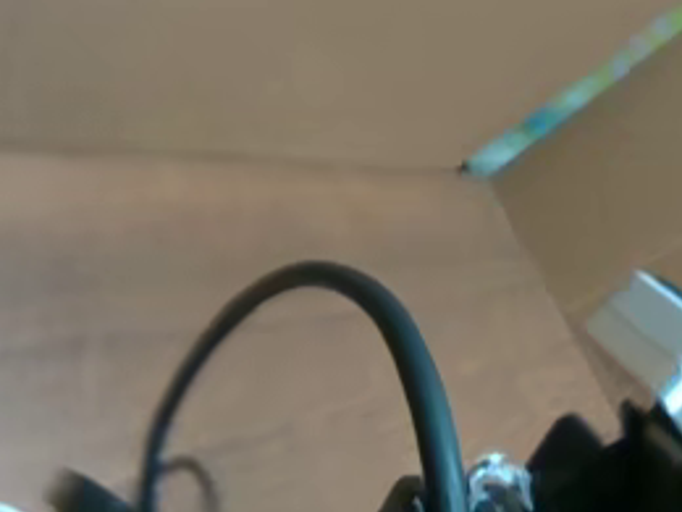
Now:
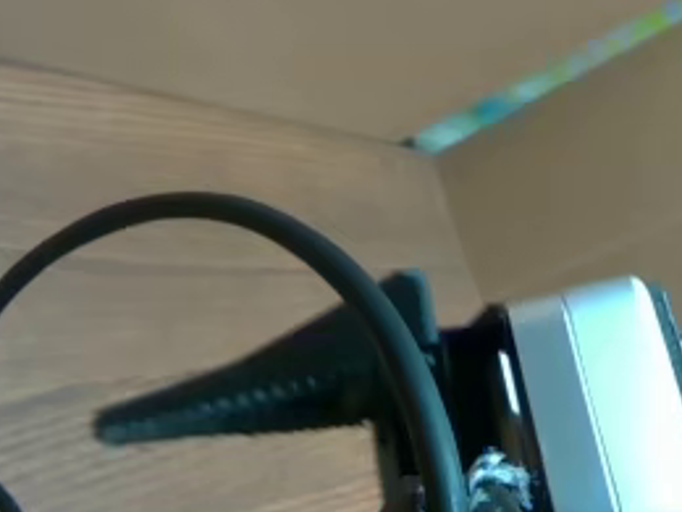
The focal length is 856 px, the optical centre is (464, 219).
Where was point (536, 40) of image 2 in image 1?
[577, 46]
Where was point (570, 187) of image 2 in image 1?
[632, 187]
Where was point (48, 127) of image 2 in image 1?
[123, 207]
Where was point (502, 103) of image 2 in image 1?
[551, 113]
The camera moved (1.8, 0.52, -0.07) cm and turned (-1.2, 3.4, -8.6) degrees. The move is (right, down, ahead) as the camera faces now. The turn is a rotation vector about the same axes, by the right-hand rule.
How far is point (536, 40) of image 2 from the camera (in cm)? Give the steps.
Same point in image 1: (577, 46)
Lens distortion: small
Corrected for the turn = (577, 46) rotated by (1.2, -3.4, 8.6) degrees = (552, 44)
Disparity in x = 552 − 536 = 16 px
Pixels from centre = 552 − 464 = 88 px
Depth = (focal length × move right − pixels from centre × move ahead) ÷ disparity = (856 × 1.8 − 88 × (-0.07)) ÷ 16 = (1540.8 − (-6.16)) ÷ 16 = 1546.96 ÷ 16 = 96.7 cm
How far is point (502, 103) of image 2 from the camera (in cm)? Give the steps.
Same point in image 1: (551, 113)
Lens distortion: small
Corrected for the turn = (551, 113) rotated by (1.2, -3.4, 8.6) degrees = (516, 106)
Disparity in x = 516 − 502 = 14 px
Pixels from centre = 516 − 464 = 52 px
Depth = (focal length × move right − pixels from centre × move ahead) ÷ disparity = (856 × 1.8 − 52 × (-0.07)) ÷ 14 = (1540.8 − (-3.64)) ÷ 14 = 1544.44 ÷ 14 = 110.3 cm
